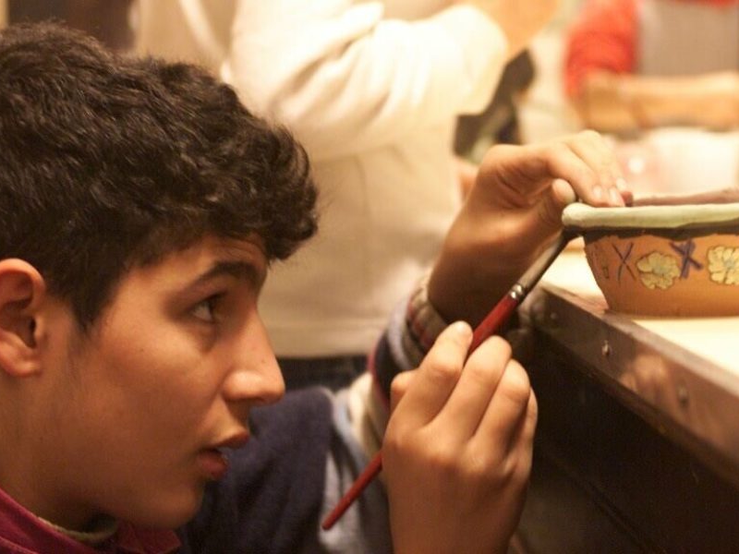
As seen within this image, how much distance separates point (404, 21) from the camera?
110 centimetres

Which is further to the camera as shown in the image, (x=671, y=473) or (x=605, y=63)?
(x=605, y=63)

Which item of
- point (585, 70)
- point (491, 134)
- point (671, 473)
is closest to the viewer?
point (671, 473)

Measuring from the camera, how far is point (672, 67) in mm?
2877

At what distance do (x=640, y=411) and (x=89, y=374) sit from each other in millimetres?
411

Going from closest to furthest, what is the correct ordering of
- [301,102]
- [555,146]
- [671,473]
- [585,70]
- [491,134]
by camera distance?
[671,473] < [555,146] < [301,102] < [491,134] < [585,70]

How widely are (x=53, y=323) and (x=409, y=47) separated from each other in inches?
17.6

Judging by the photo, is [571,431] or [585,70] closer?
[571,431]

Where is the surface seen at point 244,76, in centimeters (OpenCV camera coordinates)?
(-12, -19, 94)

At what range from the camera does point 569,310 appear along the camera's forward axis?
691 millimetres

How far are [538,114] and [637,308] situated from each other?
2.56 metres

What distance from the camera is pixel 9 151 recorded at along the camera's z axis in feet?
2.50

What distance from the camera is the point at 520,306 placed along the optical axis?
2.72 feet

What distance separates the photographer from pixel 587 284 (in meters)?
0.79

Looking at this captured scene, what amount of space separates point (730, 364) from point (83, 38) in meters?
0.62

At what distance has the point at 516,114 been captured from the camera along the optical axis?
2.39m

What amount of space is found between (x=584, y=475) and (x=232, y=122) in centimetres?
41

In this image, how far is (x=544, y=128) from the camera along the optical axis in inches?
122

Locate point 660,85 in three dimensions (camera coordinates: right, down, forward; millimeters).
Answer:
(774, -510, 2585)

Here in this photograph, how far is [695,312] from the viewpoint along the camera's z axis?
23.8 inches

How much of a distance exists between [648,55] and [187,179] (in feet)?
7.74

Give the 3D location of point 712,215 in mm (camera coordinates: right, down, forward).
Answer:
(201, -36, 567)

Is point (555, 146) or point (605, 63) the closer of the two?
point (555, 146)
